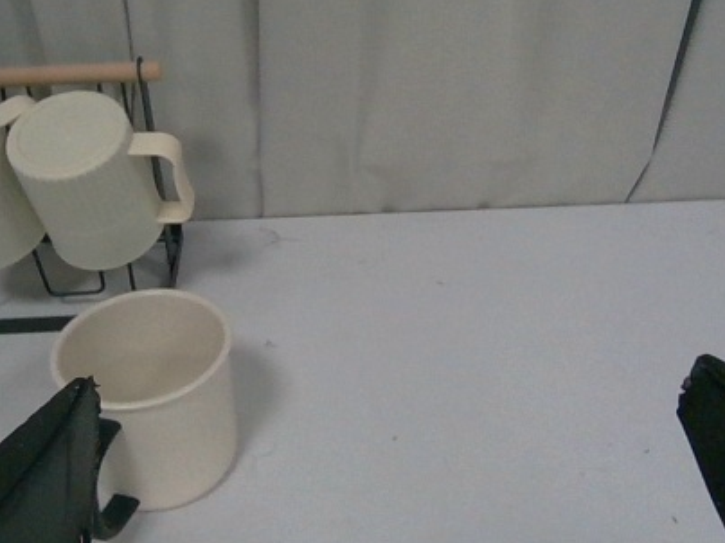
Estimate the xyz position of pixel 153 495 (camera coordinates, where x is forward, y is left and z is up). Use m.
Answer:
(0.386, 0.113, -0.121)

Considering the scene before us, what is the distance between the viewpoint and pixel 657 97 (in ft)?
1.960

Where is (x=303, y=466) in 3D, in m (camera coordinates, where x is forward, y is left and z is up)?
(0.420, 0.035, -0.112)

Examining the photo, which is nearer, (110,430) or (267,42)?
(110,430)

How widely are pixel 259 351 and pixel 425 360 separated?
4.50 inches

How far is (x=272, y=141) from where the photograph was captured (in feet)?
1.926

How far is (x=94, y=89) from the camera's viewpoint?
1.608 feet

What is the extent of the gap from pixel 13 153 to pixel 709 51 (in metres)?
0.521

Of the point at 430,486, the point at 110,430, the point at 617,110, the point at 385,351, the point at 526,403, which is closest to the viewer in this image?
the point at 110,430

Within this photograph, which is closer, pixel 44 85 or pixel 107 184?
pixel 107 184

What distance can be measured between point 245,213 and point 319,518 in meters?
0.321

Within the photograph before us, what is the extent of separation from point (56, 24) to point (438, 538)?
1.404 feet

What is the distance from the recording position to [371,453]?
43.0 cm

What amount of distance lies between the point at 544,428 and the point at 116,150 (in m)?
0.310

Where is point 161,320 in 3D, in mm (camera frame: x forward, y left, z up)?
(413, 118, -29)

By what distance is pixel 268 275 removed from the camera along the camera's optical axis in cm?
57.5

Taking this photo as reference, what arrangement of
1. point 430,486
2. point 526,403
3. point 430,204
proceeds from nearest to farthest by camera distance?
point 430,486 < point 526,403 < point 430,204

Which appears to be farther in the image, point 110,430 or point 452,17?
point 452,17

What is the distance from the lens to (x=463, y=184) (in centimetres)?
64.6

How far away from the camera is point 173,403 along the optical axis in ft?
1.136

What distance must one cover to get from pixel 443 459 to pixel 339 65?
0.300 meters

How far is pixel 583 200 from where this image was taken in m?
0.674

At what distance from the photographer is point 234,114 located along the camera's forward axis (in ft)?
1.861
